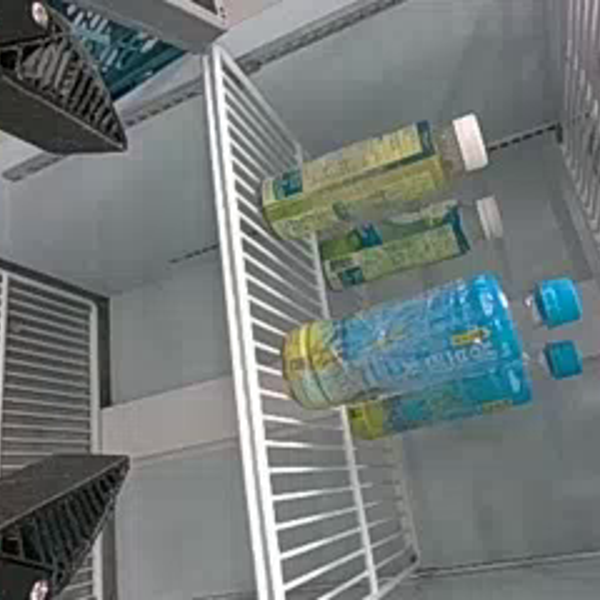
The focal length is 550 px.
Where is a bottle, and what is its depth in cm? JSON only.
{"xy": [361, 183], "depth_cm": 41.7}
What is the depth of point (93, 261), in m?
0.787
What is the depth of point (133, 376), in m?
0.852
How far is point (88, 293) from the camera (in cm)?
88.1
